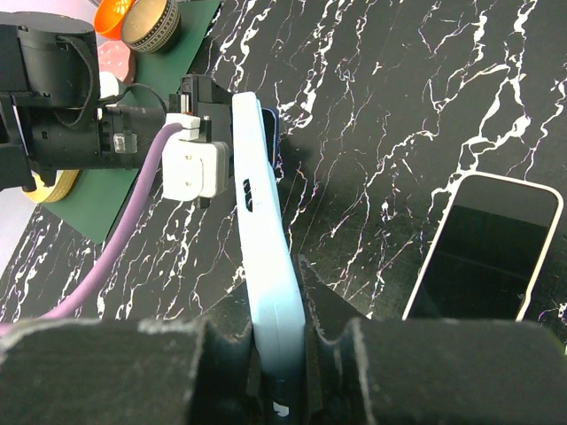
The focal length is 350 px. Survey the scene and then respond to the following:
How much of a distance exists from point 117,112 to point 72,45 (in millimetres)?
64

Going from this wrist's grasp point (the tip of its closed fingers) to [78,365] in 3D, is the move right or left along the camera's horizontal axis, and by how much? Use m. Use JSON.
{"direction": "left", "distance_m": 0.017}

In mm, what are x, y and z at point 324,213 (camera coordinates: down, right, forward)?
(-3, 39, 362)

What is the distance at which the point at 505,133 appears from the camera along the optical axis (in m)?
0.299

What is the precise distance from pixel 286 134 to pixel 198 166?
186 mm

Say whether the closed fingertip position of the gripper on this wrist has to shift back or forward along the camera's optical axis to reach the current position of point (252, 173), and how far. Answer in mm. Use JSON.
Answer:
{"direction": "back", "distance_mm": 32}

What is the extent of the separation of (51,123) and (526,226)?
38.1 cm

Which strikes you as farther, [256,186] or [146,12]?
[146,12]

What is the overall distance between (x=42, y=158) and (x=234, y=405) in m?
0.298

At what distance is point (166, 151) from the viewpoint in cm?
25.7

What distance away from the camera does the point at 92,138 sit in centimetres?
28.7

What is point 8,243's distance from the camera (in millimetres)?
678

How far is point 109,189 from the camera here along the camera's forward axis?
564 mm

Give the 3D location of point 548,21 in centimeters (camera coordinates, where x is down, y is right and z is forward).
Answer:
(-17.5, 23.5, 30.9)

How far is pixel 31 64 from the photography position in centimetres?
24.1

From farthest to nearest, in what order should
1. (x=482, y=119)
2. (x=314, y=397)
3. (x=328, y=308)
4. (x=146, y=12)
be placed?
(x=146, y=12) → (x=482, y=119) → (x=328, y=308) → (x=314, y=397)

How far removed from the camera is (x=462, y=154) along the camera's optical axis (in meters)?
0.311

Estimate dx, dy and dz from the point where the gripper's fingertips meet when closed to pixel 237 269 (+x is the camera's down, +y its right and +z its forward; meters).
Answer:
(0.041, -0.054, 0.245)

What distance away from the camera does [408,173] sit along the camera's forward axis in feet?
1.085

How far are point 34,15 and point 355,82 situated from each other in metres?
0.297

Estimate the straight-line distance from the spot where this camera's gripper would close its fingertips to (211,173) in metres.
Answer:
0.130

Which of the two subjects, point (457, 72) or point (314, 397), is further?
point (457, 72)

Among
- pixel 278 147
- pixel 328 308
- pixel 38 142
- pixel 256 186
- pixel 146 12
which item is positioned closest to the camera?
pixel 328 308

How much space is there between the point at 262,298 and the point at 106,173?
1.939ft

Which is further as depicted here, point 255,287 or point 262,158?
point 262,158

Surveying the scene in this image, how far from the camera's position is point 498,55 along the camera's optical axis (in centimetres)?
32.2

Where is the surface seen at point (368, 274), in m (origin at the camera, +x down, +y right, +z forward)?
(0.054, 0.076, 0.320)
